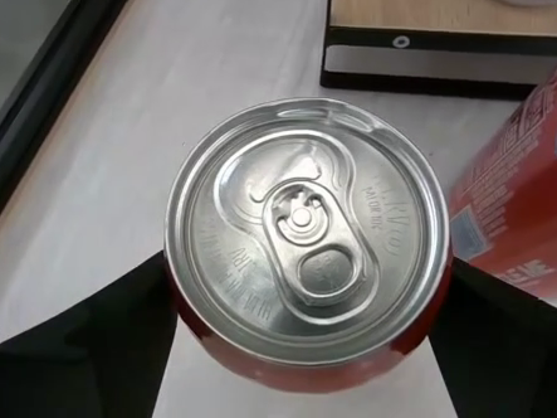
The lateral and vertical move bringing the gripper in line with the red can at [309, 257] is 1 mm right and 17 mm up.
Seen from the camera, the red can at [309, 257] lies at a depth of 79 mm.
